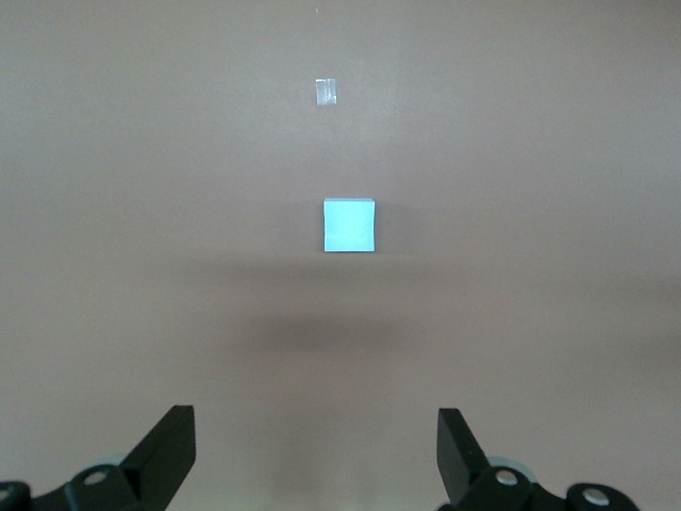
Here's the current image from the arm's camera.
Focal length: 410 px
(1) Hey, is the sky-blue block located at (348, 217) within 87 cm of your fingertips right now? Reply YES or NO.
Solution: YES
